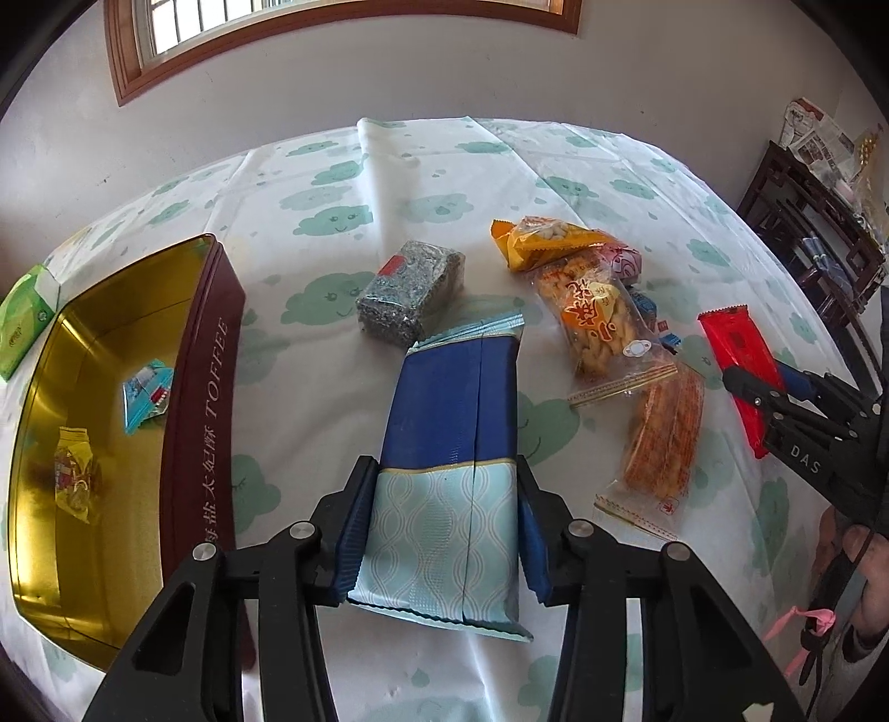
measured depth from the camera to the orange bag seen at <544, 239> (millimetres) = 175
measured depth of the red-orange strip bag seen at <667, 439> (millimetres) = 134
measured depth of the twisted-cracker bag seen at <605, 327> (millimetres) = 156
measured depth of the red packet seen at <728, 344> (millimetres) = 171
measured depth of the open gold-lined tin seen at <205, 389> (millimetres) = 131
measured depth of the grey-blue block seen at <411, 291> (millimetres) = 166
